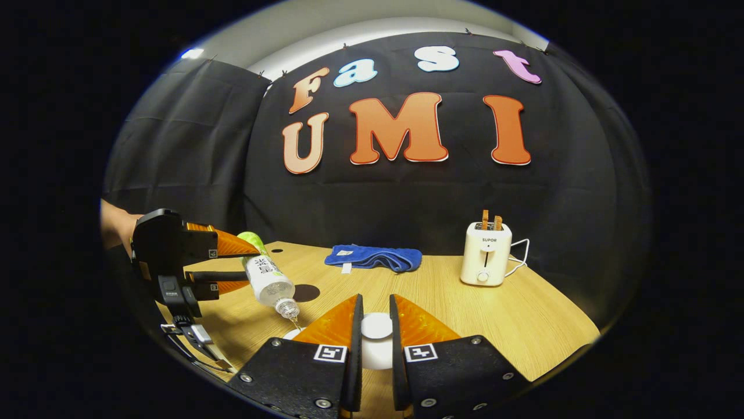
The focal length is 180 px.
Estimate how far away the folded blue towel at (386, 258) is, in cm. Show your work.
Real size: about 31.7 cm
Edge pixels: (325, 258), (422, 258)
Size in the image = 422 - 325 = 97 px
Distance from the camera = focal length * real size / size in the image = 180 * 31.7 / 97 = 58.8 cm
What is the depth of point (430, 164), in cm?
52.4
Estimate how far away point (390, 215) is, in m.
0.614
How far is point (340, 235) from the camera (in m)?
0.711
